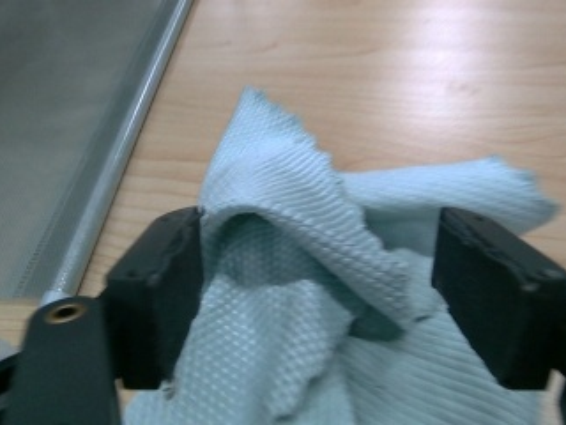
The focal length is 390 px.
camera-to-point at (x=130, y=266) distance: 69 mm
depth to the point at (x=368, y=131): 195 mm
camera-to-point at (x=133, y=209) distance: 181 mm
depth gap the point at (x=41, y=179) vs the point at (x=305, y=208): 86 mm
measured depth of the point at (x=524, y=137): 182 mm
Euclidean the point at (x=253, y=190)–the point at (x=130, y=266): 60 mm
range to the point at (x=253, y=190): 124 mm
